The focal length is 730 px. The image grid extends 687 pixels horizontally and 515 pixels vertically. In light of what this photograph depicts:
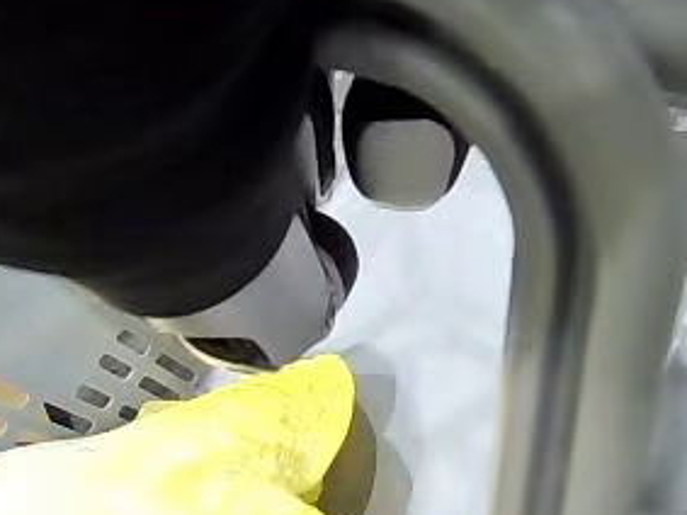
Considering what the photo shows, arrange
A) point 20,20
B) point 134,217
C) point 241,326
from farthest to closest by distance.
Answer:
point 241,326
point 134,217
point 20,20

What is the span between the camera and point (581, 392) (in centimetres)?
7.7

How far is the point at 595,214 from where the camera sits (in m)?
0.067

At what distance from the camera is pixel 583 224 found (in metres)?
0.068

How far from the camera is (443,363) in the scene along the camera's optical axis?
321 millimetres

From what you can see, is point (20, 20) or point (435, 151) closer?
point (20, 20)

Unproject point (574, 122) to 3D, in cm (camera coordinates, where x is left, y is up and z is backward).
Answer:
(-2.0, 1.2, -6.4)

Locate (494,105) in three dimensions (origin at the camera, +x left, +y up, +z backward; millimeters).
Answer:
(-13, 14, -66)

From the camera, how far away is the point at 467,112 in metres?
0.068

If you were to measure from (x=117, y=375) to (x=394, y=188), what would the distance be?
253 millimetres

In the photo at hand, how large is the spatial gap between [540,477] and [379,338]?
9.88 inches

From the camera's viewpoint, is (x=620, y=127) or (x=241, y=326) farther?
(x=241, y=326)

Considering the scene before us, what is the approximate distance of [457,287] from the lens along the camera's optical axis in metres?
0.330

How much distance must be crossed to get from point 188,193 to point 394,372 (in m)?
0.269

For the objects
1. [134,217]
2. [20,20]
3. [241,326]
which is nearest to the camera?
[20,20]

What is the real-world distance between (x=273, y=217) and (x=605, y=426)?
0.041 metres

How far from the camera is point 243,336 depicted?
102mm

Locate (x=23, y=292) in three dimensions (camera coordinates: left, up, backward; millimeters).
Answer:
(134, -15, -298)

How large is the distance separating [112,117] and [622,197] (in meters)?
0.044

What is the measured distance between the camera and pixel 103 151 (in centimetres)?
5.8

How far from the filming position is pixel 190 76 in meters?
0.056

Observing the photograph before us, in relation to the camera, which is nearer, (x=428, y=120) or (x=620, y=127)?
(x=620, y=127)

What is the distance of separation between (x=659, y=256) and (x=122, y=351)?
297mm
